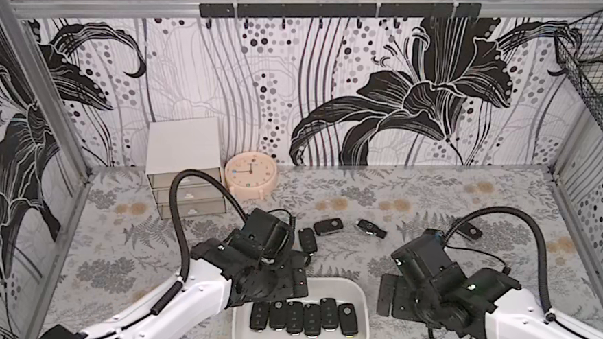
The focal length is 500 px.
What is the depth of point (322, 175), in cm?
123.3
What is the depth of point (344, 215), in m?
1.150
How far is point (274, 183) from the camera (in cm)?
118.6
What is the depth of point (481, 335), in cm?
59.4
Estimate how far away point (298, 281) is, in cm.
80.8
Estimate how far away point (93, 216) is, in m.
1.151
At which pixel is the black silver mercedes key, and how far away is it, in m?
(365, 224), 1.110 m
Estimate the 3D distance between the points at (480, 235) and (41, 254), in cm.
95.9
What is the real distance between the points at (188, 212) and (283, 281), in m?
0.394
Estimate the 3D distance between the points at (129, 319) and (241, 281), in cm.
15.8
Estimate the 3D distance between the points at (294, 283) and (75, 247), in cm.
56.2
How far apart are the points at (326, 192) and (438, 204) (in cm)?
26.2
